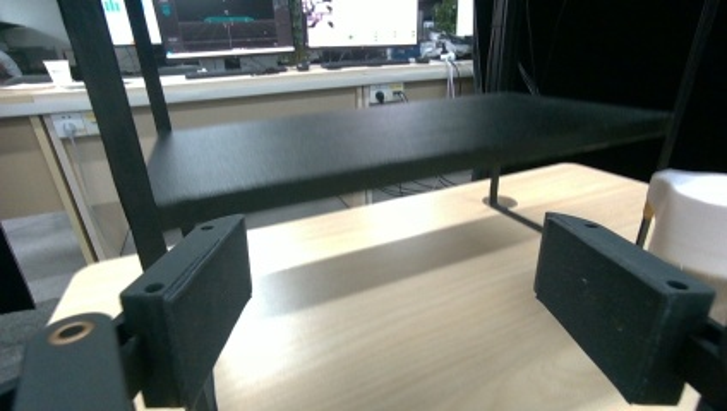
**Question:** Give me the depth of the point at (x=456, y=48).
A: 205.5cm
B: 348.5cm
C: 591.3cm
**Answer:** A

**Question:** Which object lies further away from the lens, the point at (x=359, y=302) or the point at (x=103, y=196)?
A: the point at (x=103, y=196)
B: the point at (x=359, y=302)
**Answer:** A

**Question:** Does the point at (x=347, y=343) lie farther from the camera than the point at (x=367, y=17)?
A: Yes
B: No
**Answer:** B

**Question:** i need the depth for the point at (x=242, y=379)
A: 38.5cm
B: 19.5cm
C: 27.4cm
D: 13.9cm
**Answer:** C

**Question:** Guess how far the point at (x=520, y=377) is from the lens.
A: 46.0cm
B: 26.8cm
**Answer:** B

